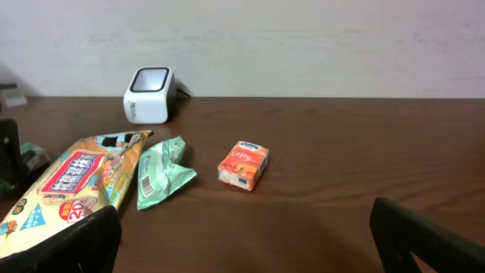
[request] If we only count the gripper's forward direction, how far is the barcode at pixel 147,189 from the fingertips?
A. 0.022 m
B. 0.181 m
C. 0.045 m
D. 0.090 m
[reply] B. 0.181 m
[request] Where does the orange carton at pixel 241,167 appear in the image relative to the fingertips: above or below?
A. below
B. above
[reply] B. above
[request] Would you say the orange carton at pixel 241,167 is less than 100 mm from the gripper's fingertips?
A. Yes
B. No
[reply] B. No
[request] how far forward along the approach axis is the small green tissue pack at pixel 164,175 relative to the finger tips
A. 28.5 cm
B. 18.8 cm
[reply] B. 18.8 cm
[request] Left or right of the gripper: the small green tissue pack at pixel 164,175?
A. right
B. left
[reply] B. left
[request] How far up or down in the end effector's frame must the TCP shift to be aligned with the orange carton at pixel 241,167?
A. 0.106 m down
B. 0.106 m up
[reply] A. 0.106 m down
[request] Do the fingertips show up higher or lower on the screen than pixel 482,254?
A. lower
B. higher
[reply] B. higher
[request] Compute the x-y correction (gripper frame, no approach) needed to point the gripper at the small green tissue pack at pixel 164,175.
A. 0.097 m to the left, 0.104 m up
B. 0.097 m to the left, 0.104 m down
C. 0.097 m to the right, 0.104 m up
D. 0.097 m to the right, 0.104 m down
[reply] B. 0.097 m to the left, 0.104 m down
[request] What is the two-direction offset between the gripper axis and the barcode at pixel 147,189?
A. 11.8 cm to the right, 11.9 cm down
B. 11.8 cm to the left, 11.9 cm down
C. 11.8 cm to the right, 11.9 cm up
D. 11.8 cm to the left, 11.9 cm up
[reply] B. 11.8 cm to the left, 11.9 cm down
